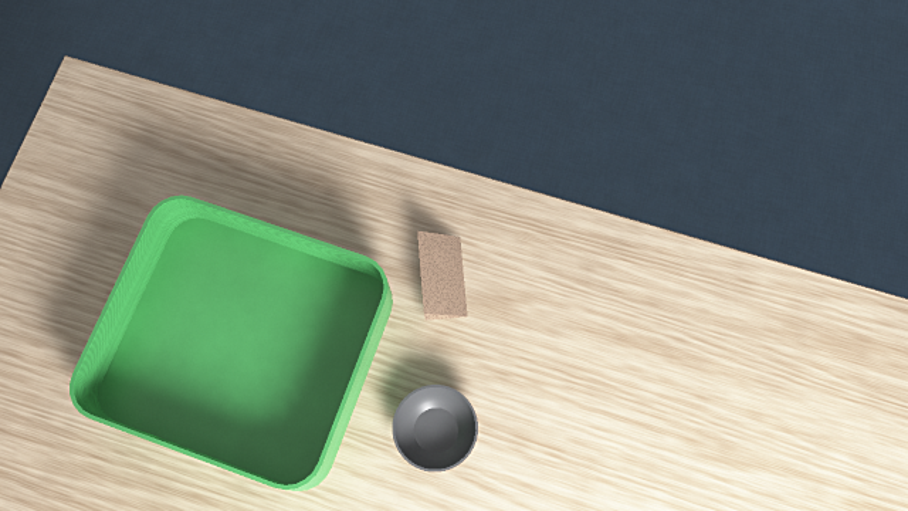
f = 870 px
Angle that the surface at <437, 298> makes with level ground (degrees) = 37
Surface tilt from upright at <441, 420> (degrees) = 90
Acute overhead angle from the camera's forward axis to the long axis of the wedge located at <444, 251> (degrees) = 3
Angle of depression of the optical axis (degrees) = 74
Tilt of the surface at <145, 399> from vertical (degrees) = 90
